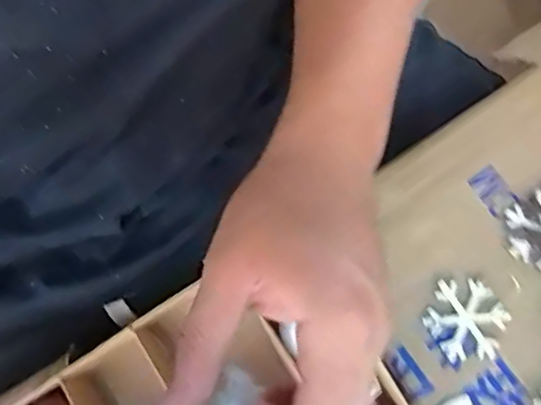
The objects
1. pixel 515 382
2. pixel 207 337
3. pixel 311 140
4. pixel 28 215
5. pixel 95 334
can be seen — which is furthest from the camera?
pixel 95 334

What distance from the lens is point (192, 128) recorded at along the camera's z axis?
0.312 meters

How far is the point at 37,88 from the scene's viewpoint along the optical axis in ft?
0.841

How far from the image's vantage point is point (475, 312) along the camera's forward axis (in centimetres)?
38.0

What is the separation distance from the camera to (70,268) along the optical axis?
1.226ft

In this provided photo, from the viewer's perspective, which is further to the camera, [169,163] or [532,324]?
[532,324]

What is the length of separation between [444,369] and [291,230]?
213 mm

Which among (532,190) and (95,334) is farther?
(95,334)

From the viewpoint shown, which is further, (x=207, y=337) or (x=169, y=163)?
(x=169, y=163)

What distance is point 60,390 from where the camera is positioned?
0.360 meters

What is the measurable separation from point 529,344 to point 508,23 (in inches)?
23.63

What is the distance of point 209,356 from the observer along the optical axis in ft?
0.740

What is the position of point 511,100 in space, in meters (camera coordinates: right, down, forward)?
(0.177, -0.075, 0.402)

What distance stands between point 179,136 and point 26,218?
93 millimetres

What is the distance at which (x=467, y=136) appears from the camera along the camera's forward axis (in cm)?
40.1

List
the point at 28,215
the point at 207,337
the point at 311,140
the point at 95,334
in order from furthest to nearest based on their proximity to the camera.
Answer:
the point at 95,334 → the point at 28,215 → the point at 311,140 → the point at 207,337

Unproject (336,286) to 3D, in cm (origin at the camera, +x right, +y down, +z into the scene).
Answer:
(2.5, 3.1, 21.4)

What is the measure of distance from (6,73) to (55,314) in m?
0.237

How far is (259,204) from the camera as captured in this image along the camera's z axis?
23.7 cm

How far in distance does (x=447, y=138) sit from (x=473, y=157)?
0.075ft

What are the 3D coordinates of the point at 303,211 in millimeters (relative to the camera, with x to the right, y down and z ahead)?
(13, 3, 227)

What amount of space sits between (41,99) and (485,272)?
0.967 feet

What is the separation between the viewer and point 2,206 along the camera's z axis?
30.3cm
